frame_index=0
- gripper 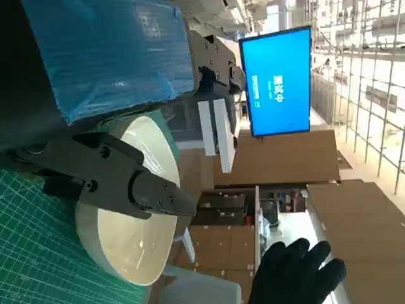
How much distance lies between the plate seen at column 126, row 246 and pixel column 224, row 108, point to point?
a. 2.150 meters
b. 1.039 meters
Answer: b. 1.039 meters
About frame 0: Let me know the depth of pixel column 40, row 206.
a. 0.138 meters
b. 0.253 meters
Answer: b. 0.253 meters
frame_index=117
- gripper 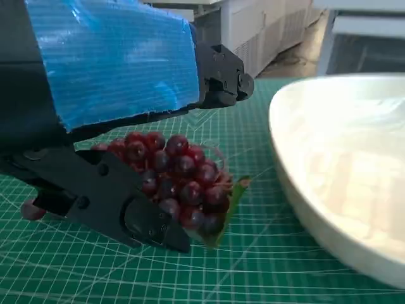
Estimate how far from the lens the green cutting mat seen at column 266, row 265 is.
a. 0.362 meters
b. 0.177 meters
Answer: b. 0.177 meters
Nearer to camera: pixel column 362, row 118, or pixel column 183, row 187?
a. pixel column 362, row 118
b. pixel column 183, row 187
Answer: b. pixel column 183, row 187
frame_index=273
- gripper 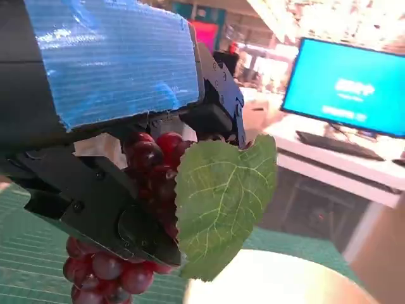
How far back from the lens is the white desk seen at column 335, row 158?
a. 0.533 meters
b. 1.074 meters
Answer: b. 1.074 meters
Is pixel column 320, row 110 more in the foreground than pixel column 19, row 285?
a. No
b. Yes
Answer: a. No
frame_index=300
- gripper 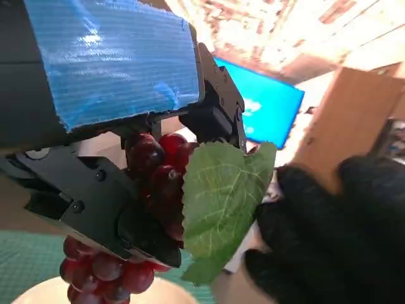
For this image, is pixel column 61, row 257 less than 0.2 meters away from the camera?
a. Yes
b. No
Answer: b. No
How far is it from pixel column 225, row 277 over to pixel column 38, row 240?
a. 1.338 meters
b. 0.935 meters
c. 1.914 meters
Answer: a. 1.338 meters
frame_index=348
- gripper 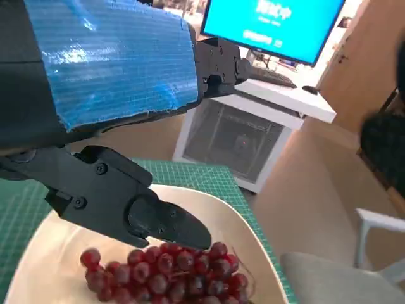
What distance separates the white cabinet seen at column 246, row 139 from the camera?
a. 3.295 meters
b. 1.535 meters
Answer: b. 1.535 meters
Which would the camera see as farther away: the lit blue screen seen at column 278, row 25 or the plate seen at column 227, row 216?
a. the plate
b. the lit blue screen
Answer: b. the lit blue screen
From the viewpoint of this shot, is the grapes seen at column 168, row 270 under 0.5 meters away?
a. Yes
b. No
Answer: a. Yes
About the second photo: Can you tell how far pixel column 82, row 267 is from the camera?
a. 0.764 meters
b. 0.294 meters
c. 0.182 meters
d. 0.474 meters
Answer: c. 0.182 meters
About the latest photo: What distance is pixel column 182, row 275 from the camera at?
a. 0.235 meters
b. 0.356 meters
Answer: a. 0.235 meters
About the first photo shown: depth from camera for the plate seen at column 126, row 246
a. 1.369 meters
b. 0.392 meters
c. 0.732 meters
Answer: b. 0.392 meters
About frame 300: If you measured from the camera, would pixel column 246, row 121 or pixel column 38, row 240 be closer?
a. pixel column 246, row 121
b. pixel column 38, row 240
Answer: b. pixel column 38, row 240
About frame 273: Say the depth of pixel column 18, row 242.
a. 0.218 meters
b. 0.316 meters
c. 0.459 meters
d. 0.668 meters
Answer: b. 0.316 meters
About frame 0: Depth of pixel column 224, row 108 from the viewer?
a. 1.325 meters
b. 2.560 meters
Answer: a. 1.325 meters
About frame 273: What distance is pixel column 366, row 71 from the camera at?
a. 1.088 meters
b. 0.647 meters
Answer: a. 1.088 meters
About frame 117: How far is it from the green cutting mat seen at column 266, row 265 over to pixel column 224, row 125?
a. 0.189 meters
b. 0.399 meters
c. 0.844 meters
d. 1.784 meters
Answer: a. 0.189 meters
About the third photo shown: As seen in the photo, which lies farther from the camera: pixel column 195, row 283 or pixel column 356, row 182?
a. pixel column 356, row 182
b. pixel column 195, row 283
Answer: a. pixel column 356, row 182
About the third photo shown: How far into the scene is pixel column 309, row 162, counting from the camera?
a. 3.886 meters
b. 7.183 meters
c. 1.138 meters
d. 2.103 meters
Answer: c. 1.138 meters
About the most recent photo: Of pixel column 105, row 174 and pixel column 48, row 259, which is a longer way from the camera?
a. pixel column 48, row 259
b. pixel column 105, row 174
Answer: a. pixel column 48, row 259
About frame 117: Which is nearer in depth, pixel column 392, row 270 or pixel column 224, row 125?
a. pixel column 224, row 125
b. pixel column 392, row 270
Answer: b. pixel column 392, row 270
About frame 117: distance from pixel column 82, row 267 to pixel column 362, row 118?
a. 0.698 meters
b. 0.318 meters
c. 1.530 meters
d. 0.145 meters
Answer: b. 0.318 meters
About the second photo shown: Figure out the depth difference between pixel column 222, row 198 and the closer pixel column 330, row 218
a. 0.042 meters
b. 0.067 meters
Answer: a. 0.042 meters
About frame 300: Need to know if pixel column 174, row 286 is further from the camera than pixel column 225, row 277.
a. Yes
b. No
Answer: b. No
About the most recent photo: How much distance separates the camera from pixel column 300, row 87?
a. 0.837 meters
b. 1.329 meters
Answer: b. 1.329 meters
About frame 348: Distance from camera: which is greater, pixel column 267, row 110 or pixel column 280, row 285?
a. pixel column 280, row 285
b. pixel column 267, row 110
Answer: b. pixel column 267, row 110
